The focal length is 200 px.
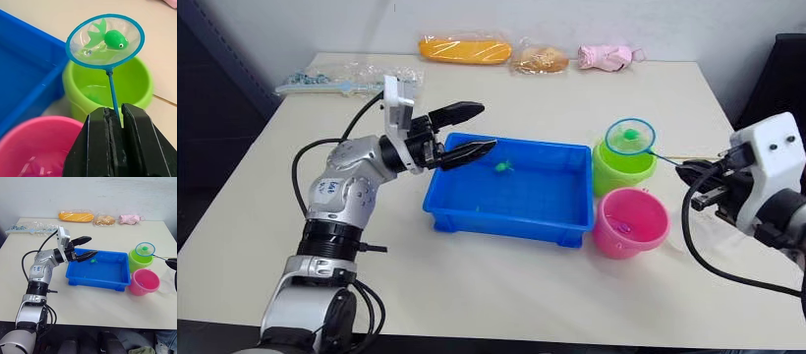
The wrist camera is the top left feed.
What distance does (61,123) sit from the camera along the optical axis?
188 mm

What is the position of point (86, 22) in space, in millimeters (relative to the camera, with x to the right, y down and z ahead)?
(-1, -66, 201)

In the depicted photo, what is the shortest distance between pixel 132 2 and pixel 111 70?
0.422 metres

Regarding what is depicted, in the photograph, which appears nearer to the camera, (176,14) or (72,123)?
(72,123)

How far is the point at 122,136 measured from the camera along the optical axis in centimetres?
7.2

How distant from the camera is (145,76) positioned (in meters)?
0.250

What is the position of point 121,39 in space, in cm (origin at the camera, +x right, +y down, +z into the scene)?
(3.1, -4.5, 18.1)

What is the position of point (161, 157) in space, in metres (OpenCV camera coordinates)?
(0.022, 0.021, 0.058)

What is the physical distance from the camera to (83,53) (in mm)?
186

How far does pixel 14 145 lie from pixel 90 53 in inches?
4.27

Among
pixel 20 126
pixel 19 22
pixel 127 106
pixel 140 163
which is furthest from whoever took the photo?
pixel 19 22

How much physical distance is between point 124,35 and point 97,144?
14.3 cm

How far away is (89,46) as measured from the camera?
18.9 centimetres

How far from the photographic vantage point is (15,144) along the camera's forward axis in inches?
7.16

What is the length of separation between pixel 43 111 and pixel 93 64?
0.123m

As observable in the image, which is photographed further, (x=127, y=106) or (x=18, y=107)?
(x=18, y=107)

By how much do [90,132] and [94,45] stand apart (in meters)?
0.134

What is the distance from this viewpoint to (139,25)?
0.620ft

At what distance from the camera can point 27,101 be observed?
0.217m

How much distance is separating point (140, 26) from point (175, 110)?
0.195 m

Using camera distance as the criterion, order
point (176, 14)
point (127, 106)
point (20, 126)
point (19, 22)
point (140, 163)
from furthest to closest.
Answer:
point (176, 14), point (19, 22), point (20, 126), point (127, 106), point (140, 163)

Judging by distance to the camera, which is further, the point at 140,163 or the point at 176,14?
the point at 176,14

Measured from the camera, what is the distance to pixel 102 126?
69 mm
